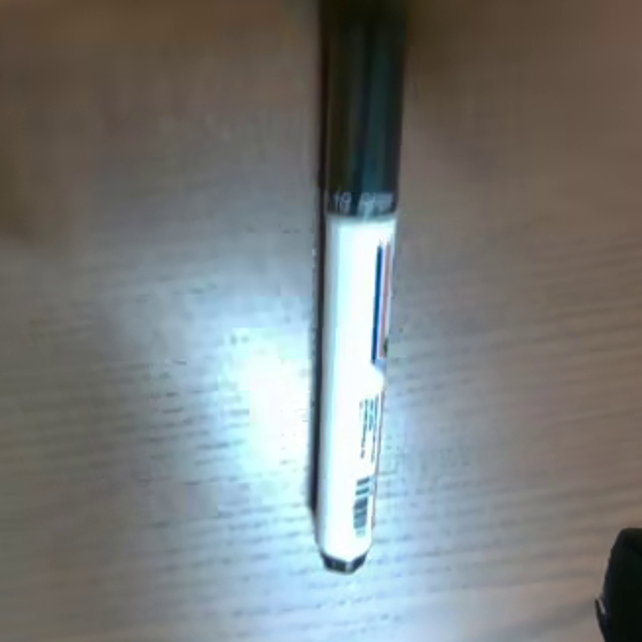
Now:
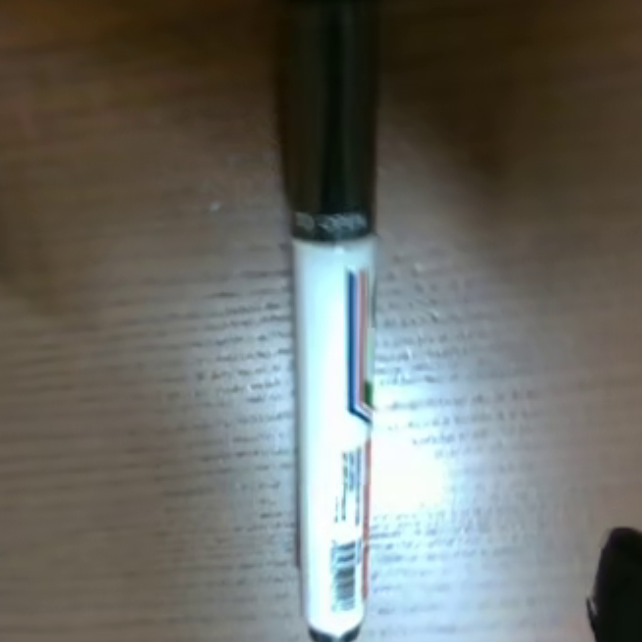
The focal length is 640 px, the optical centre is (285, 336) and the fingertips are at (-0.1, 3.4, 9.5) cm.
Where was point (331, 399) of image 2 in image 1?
[354, 353]
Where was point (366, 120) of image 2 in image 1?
[392, 120]
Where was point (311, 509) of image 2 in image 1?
[332, 450]
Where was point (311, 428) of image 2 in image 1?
[333, 379]
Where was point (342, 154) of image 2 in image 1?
[373, 145]
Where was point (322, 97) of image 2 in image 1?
[359, 97]
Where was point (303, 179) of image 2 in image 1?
[342, 165]
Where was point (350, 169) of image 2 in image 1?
[381, 158]
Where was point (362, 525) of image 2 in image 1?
[375, 461]
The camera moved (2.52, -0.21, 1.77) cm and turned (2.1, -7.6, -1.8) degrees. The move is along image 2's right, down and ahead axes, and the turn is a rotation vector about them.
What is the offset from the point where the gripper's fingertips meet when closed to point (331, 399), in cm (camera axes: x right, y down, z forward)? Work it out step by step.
In image 1: (354, 353)
Lens distortion: small
With the camera's turn undone = (354, 353) rotated by (-2.1, 7.6, 1.8) degrees = (441, 381)
Disparity in x = 441 - 331 = 110 px
Pixels from centre = 441 - 285 = 156 px
Depth = (focal length * move right - pixels from centre * move ahead) / disparity = (640 * 2.52 - 156 * 1.77) / 110 = (1612.8 - 276.12) / 110 = 1336.68 / 110 = 12.2 cm
Right of the camera = (x - centre x) * depth / focal length = (331 - 285) * 12.2 / 640 = 0.9 cm
Down from the camera = (y - centre y) * depth / focal length = (399 - 336) * 12.2 / 640 = 1.2 cm
From the fingertips = (right, down, depth) - fingertips = (0.9, 1.2, 12.2) - (-0.1, 3.4, 9.5) = (1.0, -2.2, 2.7) cm
Between the fingers? no
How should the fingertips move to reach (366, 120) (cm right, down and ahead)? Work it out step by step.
In image 1: (392, 120)
Lens distortion: small
With the camera's turn undone = (392, 120) rotated by (-2.1, 7.6, 1.8) degrees = (487, 144)
Disparity in x = 487 - 366 = 121 px
Pixels from centre = 487 - 285 = 202 px
Depth = (focal length * move right - pixels from centre * move ahead) / disparity = (640 * 2.52 - 202 * 1.77) / 121 = (1612.8 - 357.54) / 121 = 1255.26 / 121 = 10.4 cm
Right of the camera = (x - centre x) * depth / focal length = (366 - 285) * 10.4 / 640 = 1.3 cm
Down from the camera = (y - centre y) * depth / focal length = (120 - 336) * 10.4 / 640 = -3.5 cm
From the fingertips = (right, down, depth) - fingertips = (1.3, -3.5, 10.4) - (-0.1, 3.4, 9.5) = (1.4, -6.9, 0.9) cm
Between the fingers? no
